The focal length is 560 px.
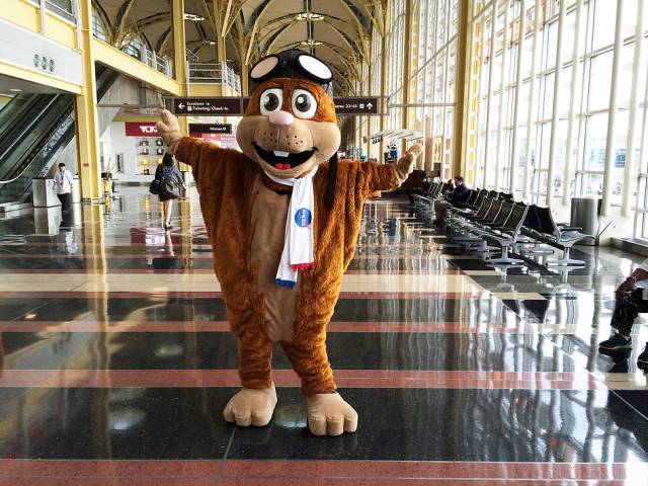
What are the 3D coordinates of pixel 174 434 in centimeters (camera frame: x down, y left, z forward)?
(105, 82, 307)

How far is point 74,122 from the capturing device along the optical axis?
2069cm

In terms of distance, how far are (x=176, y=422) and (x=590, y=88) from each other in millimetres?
11948

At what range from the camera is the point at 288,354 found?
10.6 ft

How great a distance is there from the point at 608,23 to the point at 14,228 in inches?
540

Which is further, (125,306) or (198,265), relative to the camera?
(198,265)

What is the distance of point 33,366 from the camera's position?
4121 mm

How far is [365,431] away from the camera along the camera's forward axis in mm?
3119

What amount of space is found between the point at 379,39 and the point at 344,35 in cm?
993

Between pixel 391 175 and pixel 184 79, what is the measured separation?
93.0 ft

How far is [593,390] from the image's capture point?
370 cm

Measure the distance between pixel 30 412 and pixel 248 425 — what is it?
1343mm

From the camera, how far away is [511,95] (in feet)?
53.4

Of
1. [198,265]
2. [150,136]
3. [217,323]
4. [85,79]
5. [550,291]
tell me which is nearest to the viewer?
[217,323]

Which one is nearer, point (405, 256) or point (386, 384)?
point (386, 384)

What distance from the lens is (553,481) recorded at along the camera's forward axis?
105 inches

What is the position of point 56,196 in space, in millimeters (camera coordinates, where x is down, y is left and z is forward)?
(-1539, 8946, 18656)

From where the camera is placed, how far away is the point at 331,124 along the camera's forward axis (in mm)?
2969

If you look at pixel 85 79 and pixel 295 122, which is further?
pixel 85 79

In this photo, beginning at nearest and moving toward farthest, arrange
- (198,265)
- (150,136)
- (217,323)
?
(217,323) < (198,265) < (150,136)

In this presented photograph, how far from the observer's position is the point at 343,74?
7025 cm

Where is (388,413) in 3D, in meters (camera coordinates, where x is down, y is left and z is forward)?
(1.02, -0.38, 3.34)

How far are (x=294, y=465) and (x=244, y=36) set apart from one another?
44910 millimetres
